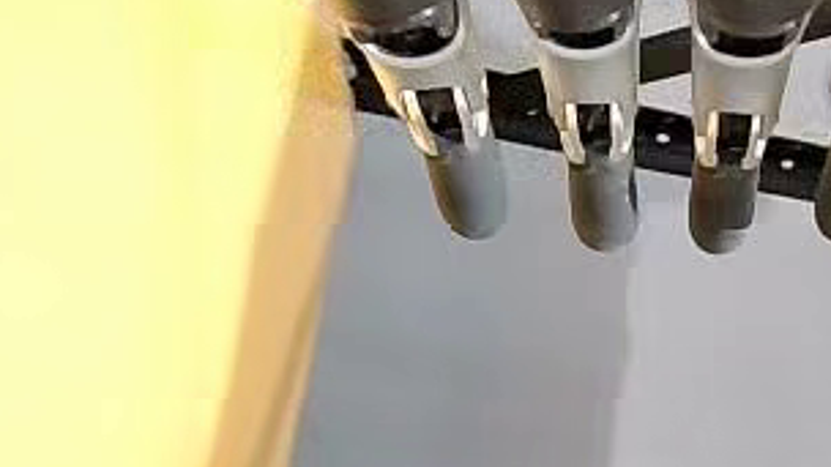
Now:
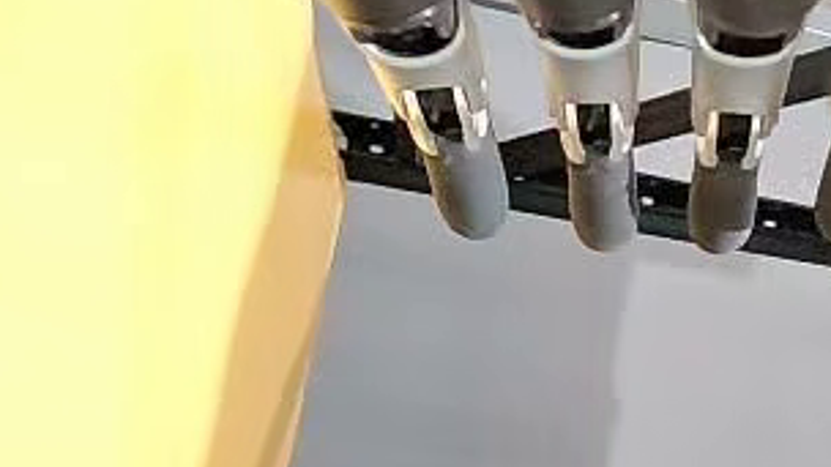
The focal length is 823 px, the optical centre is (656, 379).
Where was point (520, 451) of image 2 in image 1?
[530, 390]
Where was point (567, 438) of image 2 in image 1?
[576, 377]
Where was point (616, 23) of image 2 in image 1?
on the gripper
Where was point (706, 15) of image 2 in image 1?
on the gripper
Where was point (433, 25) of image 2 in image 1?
on the gripper
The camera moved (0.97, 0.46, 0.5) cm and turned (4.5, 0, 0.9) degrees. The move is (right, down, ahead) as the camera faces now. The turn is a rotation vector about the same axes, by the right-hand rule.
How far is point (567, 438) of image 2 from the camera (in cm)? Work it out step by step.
Match in image 1: (576, 377)
Lens distortion: small
Without the rotation = (576, 377) rotated by (-4.5, 0, -0.9) degrees = (576, 443)
Disparity in x = 576 − 567 = 9 px, too small to triangulate
Depth ≈ 82.1 cm
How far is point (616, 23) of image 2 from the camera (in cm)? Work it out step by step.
Match in image 1: it moves with the camera, so can't triangulate
Depth ≈ 11.3 cm
